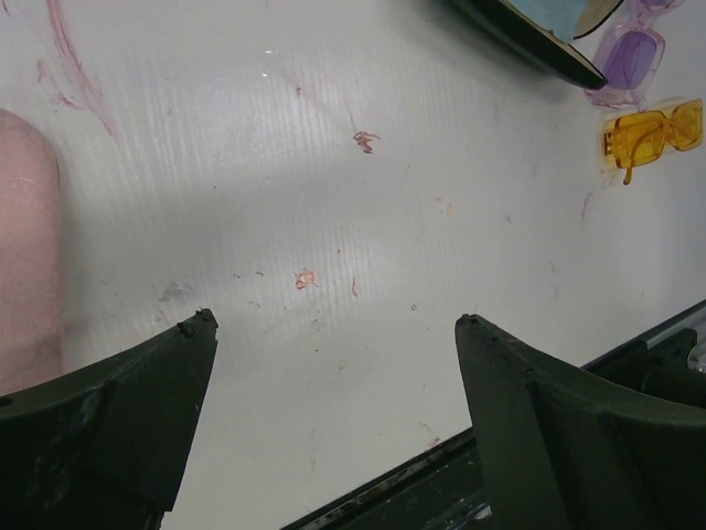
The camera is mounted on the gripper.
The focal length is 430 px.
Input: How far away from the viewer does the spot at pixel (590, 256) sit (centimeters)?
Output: 39.6 centimeters
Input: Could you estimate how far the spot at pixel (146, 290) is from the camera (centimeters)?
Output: 21.9 centimeters
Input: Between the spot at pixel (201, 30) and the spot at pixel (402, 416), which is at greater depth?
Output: the spot at pixel (402, 416)
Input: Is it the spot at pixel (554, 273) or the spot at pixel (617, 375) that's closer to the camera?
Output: the spot at pixel (554, 273)
